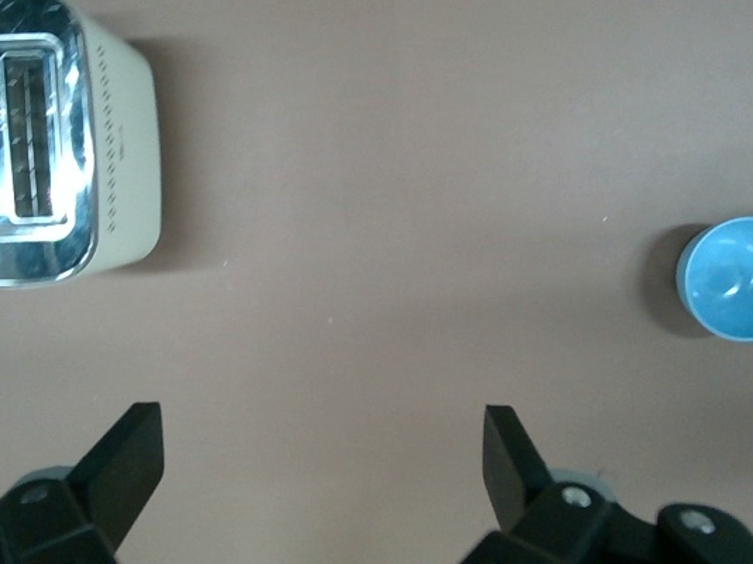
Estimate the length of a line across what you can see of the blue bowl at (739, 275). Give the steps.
Actual size ≈ 13.2 cm
Edges: (740, 219), (740, 340)
Size in the image = 340 − 219 = 121 px
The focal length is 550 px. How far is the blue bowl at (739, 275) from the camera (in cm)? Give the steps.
Distance from the camera = focal length × actual size ÷ size in the image = 550 × 13.2 ÷ 121 = 60.0 cm
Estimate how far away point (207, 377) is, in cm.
64.0
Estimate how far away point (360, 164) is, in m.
0.628
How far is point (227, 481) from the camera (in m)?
0.646
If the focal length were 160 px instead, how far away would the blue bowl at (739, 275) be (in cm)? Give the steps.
Distance from the camera = focal length × actual size ÷ size in the image = 160 × 13.2 ÷ 121 = 17.5 cm
